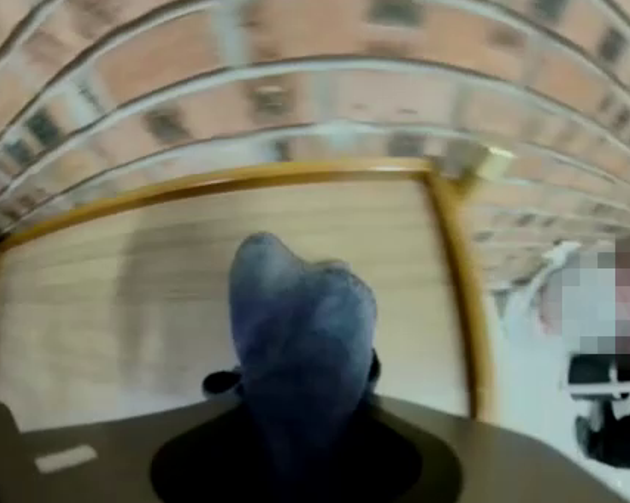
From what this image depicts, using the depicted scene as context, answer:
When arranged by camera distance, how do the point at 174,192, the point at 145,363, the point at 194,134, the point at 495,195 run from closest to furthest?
1. the point at 145,363
2. the point at 174,192
3. the point at 194,134
4. the point at 495,195

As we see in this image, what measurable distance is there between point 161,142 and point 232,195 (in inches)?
5.20

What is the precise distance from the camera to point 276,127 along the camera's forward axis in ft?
0.66

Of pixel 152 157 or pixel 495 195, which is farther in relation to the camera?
pixel 495 195

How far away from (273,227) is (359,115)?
0.14m

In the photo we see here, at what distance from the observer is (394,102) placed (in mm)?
180

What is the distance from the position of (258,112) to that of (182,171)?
11.4 cm

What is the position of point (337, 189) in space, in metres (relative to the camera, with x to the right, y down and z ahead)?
(0.014, -0.038, 0.137)

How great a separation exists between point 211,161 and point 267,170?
0.386 feet

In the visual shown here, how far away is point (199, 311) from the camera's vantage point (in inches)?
4.31

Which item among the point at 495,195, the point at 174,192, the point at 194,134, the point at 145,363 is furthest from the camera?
the point at 495,195

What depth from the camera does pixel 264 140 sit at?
0.692ft

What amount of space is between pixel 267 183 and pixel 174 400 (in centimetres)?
14.9

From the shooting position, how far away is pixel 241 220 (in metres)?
0.13

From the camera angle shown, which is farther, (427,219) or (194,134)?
(194,134)

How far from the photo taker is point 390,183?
0.14 m

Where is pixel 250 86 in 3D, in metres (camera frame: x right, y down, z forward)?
(-0.051, -0.137, 0.162)

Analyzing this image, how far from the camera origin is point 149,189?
15.6 cm

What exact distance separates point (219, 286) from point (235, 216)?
1.79 inches

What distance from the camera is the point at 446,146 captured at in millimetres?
219

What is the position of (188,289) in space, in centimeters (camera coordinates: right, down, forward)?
(-7.3, 2.1, 11.6)

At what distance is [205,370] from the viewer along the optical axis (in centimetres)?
10.5

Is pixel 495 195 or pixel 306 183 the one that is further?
pixel 495 195
